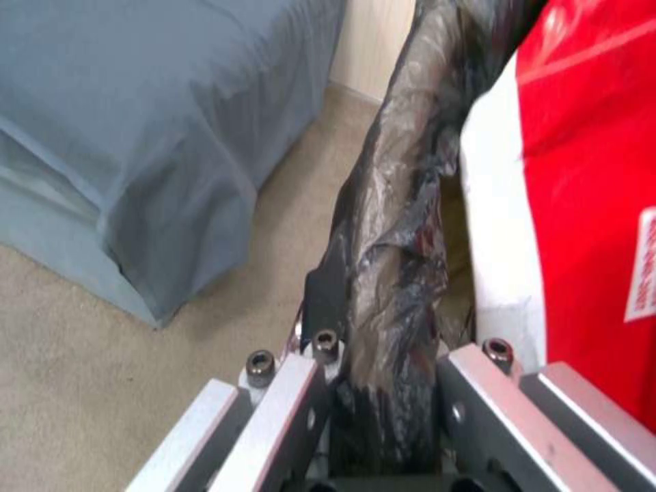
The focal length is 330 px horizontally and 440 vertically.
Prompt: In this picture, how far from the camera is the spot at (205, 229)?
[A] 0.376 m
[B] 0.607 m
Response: [A] 0.376 m

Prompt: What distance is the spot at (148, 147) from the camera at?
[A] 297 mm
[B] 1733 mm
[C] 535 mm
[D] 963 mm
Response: [A] 297 mm

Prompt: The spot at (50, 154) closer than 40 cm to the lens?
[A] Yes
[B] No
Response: [A] Yes

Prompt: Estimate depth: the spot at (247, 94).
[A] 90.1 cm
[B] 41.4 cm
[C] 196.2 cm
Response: [B] 41.4 cm

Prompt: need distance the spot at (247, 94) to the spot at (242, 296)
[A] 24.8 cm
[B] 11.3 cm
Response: [A] 24.8 cm

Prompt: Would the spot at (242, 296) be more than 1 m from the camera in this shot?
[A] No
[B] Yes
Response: [A] No

